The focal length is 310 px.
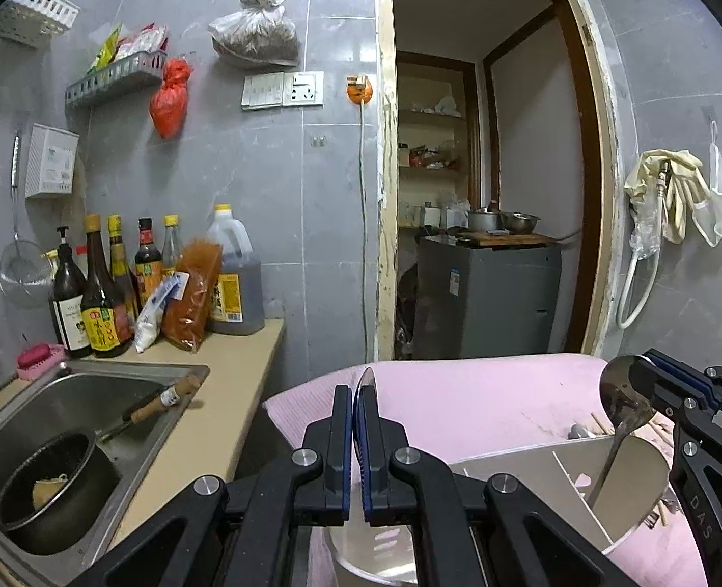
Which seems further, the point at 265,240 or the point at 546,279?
the point at 546,279

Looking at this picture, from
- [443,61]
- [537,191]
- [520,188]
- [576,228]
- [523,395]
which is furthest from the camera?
[443,61]

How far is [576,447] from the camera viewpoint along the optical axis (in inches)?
5.08

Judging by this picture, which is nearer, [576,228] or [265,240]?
[265,240]

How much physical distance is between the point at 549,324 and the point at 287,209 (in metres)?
1.174

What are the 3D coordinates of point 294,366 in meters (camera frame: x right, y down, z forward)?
(-0.153, 0.167, 0.700)

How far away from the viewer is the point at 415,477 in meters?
0.067

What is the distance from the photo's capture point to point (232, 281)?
538 mm

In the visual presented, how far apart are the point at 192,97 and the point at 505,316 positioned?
1.231 m

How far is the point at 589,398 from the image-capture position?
35.7 cm

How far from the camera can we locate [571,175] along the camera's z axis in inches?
40.39

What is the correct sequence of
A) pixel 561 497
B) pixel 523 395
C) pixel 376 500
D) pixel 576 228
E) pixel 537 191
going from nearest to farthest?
pixel 376 500 → pixel 561 497 → pixel 523 395 → pixel 576 228 → pixel 537 191

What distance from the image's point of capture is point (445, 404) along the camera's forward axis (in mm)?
345

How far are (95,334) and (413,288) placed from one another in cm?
145.1

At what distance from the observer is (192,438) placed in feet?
0.921

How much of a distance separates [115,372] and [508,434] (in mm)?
590

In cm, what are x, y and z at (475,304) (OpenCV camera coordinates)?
(41.7, 3.6, 109.4)

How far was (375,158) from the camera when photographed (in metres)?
0.616

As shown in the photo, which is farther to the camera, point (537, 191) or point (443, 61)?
point (443, 61)

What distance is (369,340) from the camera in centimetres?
70.9

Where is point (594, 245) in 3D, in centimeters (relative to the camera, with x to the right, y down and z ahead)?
(74.0, -16.5, 78.6)

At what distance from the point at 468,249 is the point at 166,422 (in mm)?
1026

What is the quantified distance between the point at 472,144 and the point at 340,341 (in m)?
1.675
